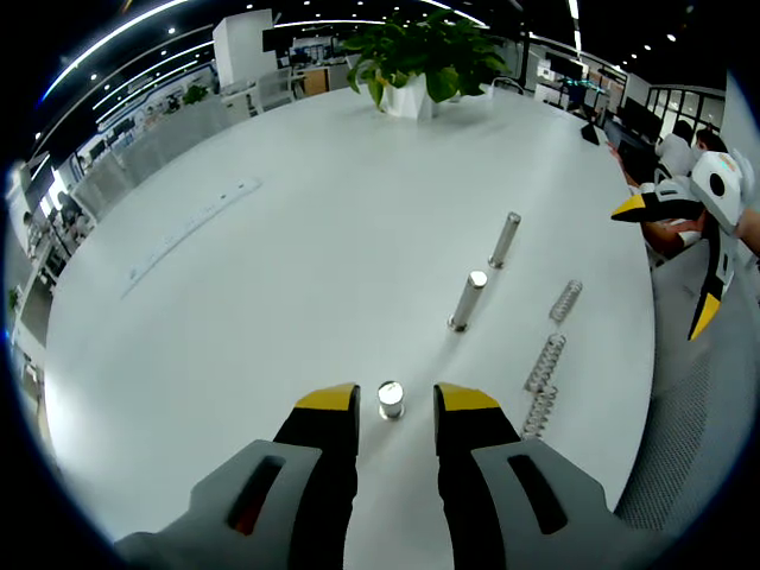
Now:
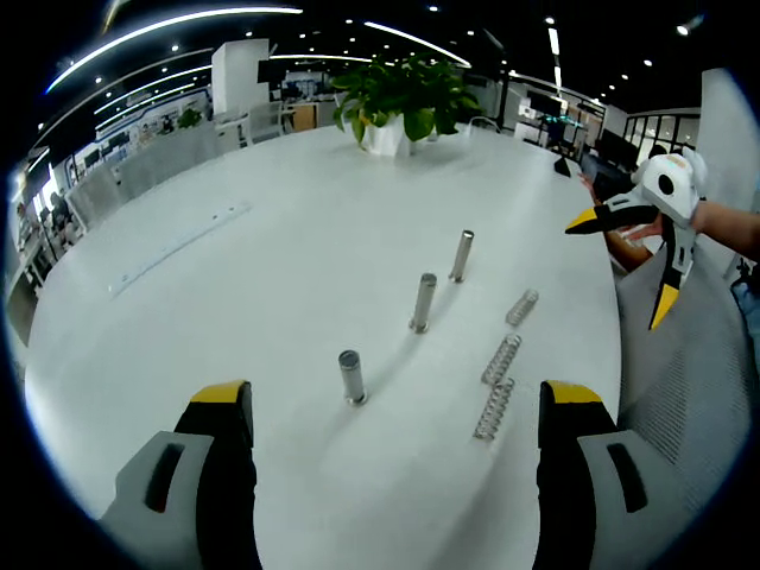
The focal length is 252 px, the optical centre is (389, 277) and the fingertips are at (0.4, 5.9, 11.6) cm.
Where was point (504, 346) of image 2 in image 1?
[548, 347]
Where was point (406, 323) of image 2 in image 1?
[445, 321]
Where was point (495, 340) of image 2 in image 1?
[539, 340]
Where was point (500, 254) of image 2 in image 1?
[539, 235]
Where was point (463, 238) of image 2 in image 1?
[509, 221]
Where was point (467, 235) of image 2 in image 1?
[513, 219]
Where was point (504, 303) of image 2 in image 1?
[546, 295]
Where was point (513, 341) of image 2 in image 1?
[558, 342]
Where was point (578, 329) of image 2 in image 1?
[618, 327]
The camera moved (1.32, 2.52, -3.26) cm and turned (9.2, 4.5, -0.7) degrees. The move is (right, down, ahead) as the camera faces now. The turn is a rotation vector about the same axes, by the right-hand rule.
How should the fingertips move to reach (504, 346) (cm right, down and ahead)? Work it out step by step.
In image 1: (548, 347)
Lens distortion: too large to triangulate
Depth by eye: about 19.9 cm
Right of the camera: about 10.0 cm
Down from the camera: about 6.0 cm
Offset = (right, down, depth) - fingertips = (10.0, 6.0, 19.9) - (0.4, 5.9, 11.6) = (9.6, 0.1, 8.3) cm
Between the fingers? no
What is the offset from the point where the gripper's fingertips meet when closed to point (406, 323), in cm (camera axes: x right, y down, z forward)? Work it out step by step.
In image 1: (445, 321)
Lens distortion: small
Corrected for the turn = (445, 321) rotated by (-9.2, -4.5, 0.7) degrees = (426, 364)
Disparity in y = 364 - 323 = 41 px
Pixels from centre = 364 - 277 = 87 px
Depth = (focal length * move down - pixels from centre * move ahead) / disparity = (252 * 2.52 - 87 * (-3.26)) / 41 = (635.04 - (-283.62)) / 41 = 918.66 / 41 = 22.4 cm
Right of the camera = (x - centre x) * depth / focal length = (406 - 389) * 22.4 / 252 = 1.5 cm
Down from the camera = (y - centre y) * depth / focal length = (323 - 277) * 22.4 / 252 = 4.1 cm
Offset = (right, down, depth) - fingertips = (1.5, 4.1, 22.4) - (0.4, 5.9, 11.6) = (1.1, -1.8, 10.8) cm
Between the fingers? no
